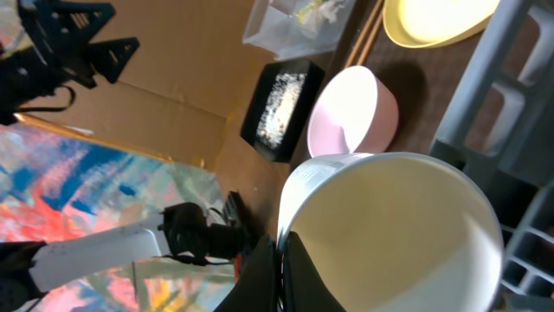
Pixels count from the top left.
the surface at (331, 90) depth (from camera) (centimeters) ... 36
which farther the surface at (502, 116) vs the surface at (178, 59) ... surface at (178, 59)
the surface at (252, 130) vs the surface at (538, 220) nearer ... surface at (538, 220)
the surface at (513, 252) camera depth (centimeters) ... 17
